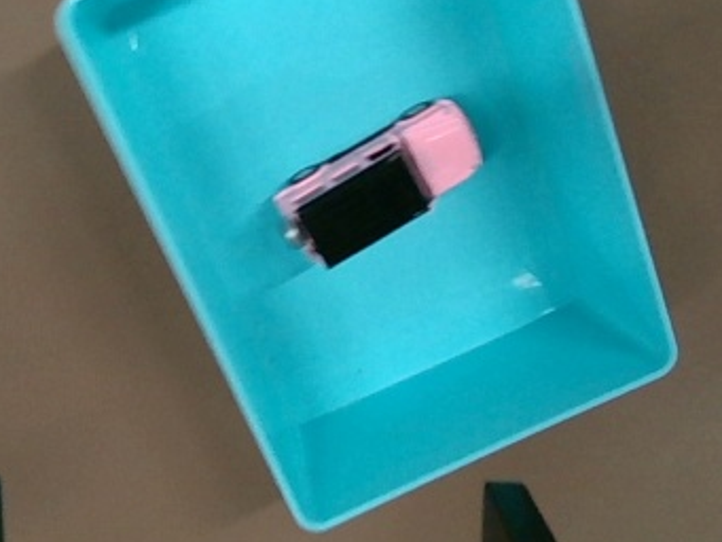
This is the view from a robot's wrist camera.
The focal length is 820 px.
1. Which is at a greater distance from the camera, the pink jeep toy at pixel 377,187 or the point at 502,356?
point at 502,356
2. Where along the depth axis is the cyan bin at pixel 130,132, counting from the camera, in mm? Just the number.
406
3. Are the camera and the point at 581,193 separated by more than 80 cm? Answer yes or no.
no
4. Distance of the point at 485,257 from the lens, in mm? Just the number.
554
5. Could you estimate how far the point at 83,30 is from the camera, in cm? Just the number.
39
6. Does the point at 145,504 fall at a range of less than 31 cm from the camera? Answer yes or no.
no
